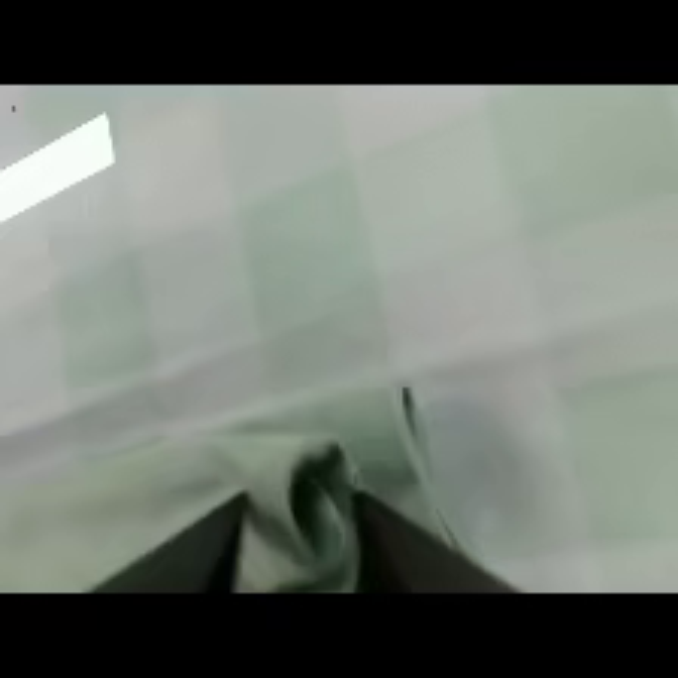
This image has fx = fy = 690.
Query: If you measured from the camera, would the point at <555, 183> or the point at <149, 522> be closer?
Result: the point at <555, 183>
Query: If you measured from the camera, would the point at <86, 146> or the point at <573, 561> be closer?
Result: the point at <573, 561>
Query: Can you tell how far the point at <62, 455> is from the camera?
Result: about 24cm
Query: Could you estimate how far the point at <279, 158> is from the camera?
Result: about 21cm
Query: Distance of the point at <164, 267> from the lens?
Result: about 22cm
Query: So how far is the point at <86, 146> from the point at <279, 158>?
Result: about 8cm
